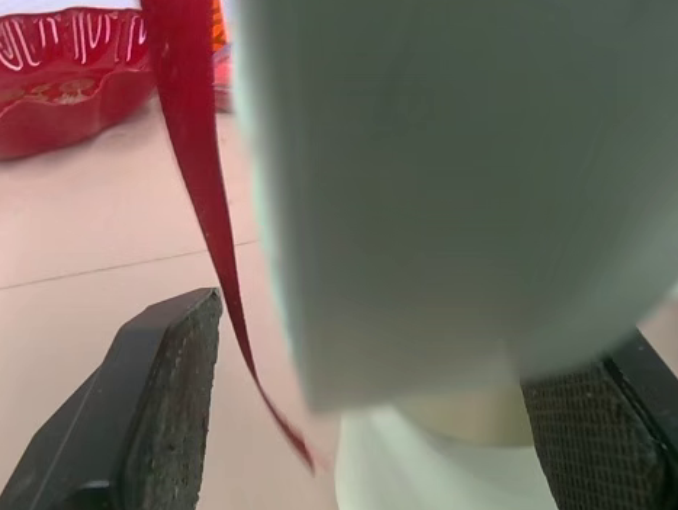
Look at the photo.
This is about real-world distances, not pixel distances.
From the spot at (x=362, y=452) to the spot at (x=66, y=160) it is 11.0 inches.
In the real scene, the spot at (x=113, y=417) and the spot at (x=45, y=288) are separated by 8.6 inches, point to point.
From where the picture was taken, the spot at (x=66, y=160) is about 13.9 inches away.
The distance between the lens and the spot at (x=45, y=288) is 9.9 inches.
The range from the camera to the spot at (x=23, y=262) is 10.6 inches.
